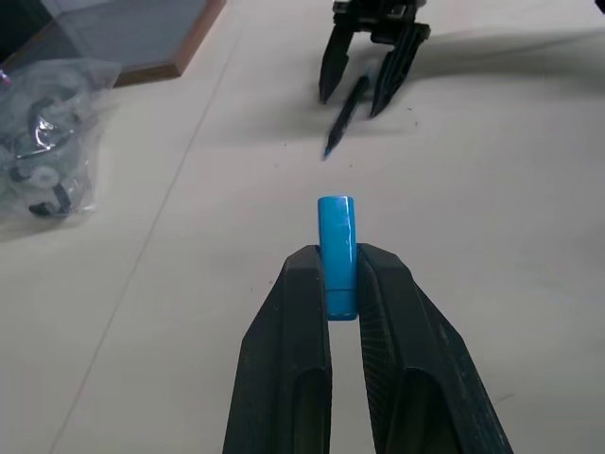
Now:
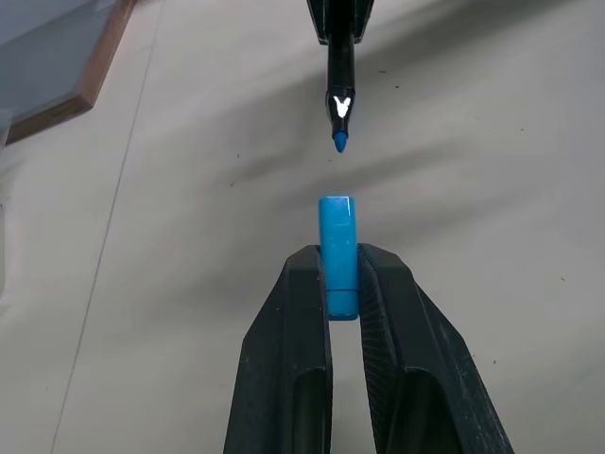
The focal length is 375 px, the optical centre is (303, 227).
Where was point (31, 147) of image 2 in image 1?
[127, 96]
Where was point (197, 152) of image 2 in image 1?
[255, 134]
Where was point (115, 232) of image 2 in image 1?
[182, 177]
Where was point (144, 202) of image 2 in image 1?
[207, 161]
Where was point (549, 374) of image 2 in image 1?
hidden
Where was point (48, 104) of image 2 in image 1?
[147, 65]
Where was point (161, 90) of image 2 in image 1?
[238, 77]
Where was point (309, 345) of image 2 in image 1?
on the gripper
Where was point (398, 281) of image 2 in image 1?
on the gripper
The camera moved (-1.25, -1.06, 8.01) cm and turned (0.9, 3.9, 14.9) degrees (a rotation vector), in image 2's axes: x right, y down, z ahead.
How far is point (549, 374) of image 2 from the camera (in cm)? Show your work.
Match in image 1: hidden, so can't triangulate
Estimated depth ≈ 12.2 cm
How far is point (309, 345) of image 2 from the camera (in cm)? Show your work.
Match in image 1: it moves with the camera, so can't triangulate
Estimated depth ≈ 6.3 cm
